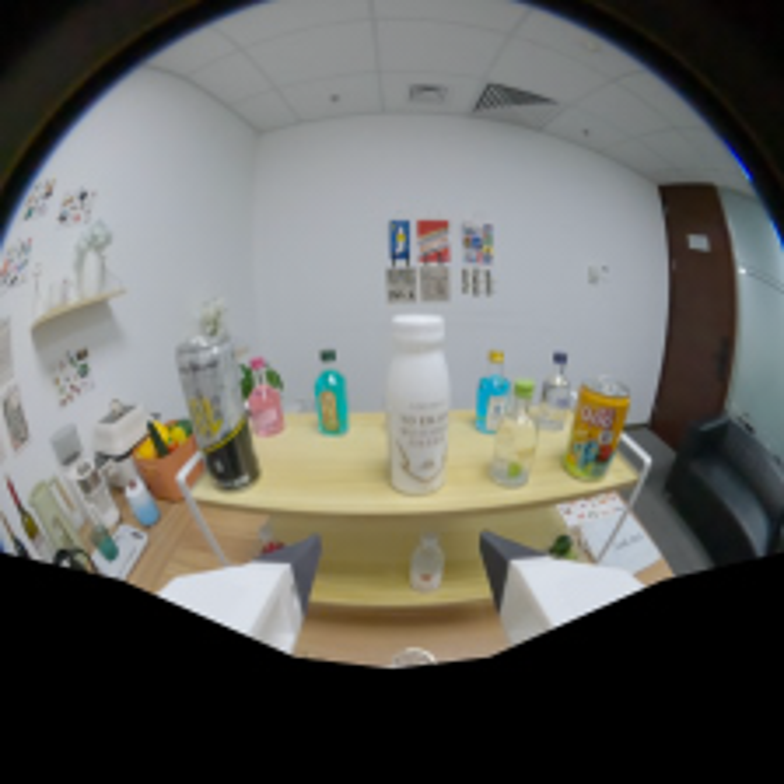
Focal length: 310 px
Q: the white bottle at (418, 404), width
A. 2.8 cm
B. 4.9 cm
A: B. 4.9 cm
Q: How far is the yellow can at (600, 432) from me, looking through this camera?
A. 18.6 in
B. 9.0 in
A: B. 9.0 in
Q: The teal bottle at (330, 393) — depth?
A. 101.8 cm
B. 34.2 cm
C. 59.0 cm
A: B. 34.2 cm
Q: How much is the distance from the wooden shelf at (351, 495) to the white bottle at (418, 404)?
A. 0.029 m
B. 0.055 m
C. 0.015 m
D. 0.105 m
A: D. 0.105 m
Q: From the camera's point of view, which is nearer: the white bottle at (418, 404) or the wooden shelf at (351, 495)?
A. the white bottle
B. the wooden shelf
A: A. the white bottle
